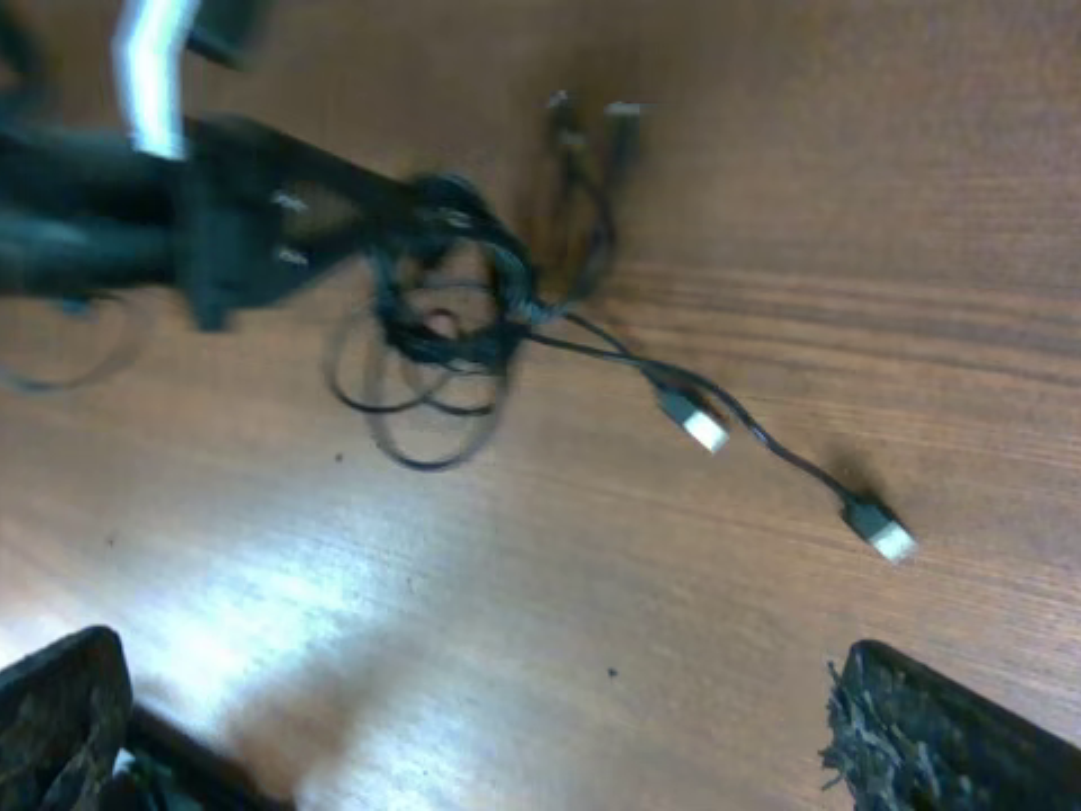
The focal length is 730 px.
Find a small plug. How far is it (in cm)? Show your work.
Location: (868, 517)
Edge pixels: (851, 500), (907, 555)
Apparent size = √((907 - 851)² + (555 - 500)²) = 78 px
Actual size ≈ 2.8 cm
Distance from the camera = focal length · actual size / apparent size = 730 · 2.8 / 78 = 26.2 cm
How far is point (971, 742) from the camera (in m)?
0.070
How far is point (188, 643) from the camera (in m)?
0.520
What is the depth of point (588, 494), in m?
0.343
